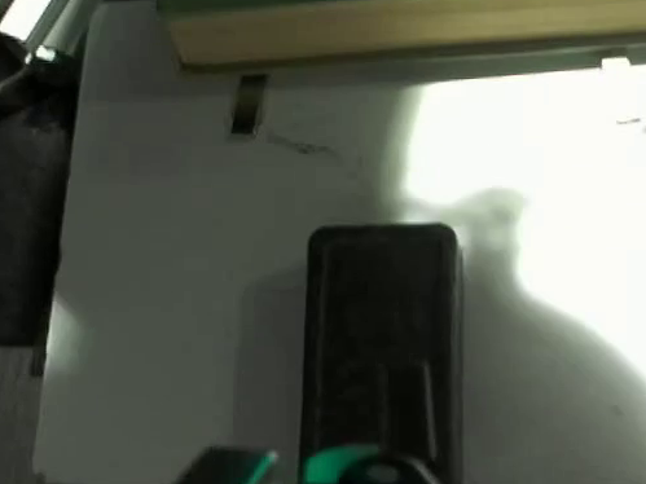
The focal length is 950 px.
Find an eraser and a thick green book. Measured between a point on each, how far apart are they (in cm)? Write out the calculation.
Eraser: pixel (382, 303), depth ≈ 31.0 cm
Thick green book: pixel (471, 18), depth ≈ 34.2 cm
Offset across the image ≈ 10.8 cm
Depth offset = 34.2 - 31.0 = 3.2 cm
Straight-line distance = √(offset across the image² + depth offset²) = √(10.8² + 3.2²) = 11.3 cm
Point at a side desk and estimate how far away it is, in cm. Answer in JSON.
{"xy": [161, 245], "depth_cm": 35.9}
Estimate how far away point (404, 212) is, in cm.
35.0
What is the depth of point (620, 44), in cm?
35.4
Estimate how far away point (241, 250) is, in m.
0.354
